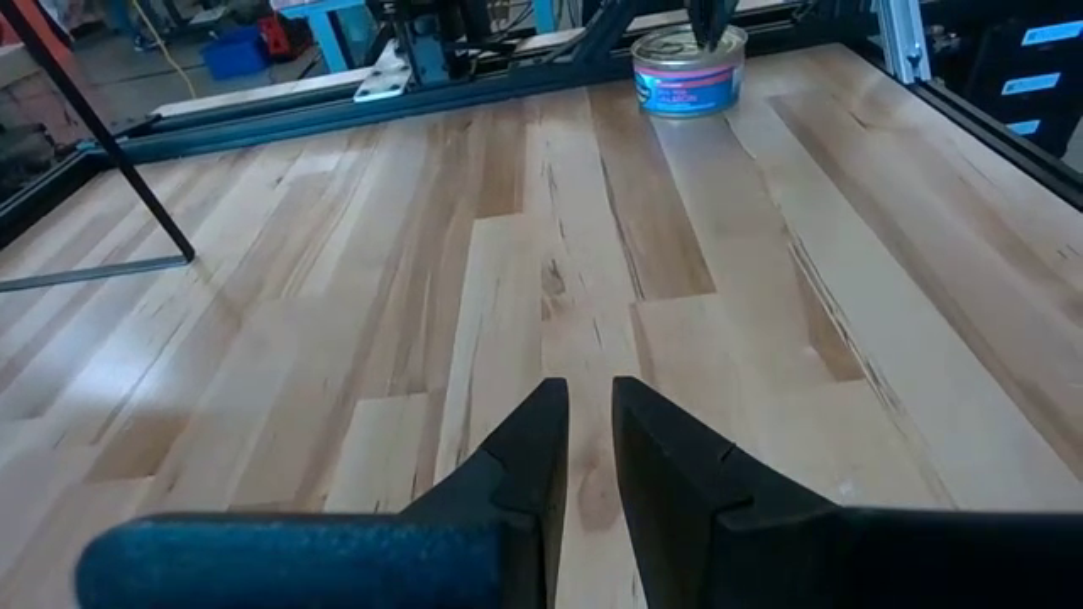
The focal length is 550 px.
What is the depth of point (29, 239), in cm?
46.3
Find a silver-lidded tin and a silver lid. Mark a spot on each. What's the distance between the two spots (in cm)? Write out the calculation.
Silver-lidded tin: at (689, 76), depth ≈ 40.2 cm
Silver lid: at (667, 49), depth ≈ 41.8 cm
Difference across the image ≈ 3.0 cm
Depth difference = 41.8 − 40.2 = 1.6 cm
Straight-line distance = √(difference across the image² + depth difference²) = √(3.0² + 1.6²) = 3.4 cm
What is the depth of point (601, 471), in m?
0.21
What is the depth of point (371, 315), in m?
0.30
